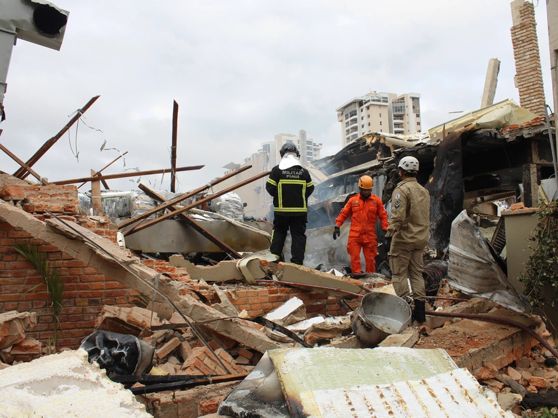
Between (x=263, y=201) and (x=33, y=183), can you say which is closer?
(x=33, y=183)

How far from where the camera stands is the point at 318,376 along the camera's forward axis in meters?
2.23

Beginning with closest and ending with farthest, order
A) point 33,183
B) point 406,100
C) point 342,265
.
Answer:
point 33,183, point 342,265, point 406,100

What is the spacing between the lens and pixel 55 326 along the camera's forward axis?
3.97m

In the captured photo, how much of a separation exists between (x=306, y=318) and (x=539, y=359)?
7.55ft

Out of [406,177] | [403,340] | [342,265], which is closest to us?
[403,340]

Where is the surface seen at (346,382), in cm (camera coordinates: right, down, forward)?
(36, 91, 219)

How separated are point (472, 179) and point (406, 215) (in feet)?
21.9

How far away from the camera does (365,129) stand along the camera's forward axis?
53.8 metres

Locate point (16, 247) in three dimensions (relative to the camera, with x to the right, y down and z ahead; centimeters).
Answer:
(-243, 35, 395)

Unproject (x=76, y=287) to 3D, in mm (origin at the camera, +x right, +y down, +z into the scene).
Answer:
(-1942, 755, 4081)

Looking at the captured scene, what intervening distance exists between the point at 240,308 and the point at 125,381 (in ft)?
6.92

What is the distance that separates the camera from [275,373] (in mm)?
2330

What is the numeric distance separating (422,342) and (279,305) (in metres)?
1.77

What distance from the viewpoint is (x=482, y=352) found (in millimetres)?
3427

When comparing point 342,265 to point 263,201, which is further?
point 263,201

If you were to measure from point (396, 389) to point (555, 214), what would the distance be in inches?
130

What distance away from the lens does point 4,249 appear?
397cm

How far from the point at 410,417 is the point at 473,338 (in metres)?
2.07

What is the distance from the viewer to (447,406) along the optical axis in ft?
6.89

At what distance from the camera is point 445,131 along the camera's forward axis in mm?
9627

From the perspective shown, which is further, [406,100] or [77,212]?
[406,100]

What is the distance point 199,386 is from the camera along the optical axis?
2831mm
